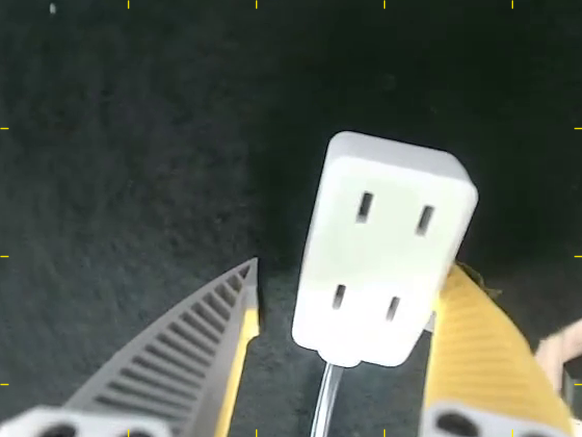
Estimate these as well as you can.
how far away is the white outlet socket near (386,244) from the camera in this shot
10.2 cm
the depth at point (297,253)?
13.3 cm
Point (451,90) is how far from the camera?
11.0 cm
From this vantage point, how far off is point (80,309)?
15.1 cm
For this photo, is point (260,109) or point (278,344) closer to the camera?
Point (260,109)
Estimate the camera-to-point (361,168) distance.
9.5 cm
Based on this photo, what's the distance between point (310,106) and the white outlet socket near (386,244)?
3.9 cm
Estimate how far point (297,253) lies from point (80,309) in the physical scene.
7.3 cm
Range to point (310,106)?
11.5 cm
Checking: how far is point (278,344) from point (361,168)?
7.3 cm
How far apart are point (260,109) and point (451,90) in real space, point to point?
4.6 cm
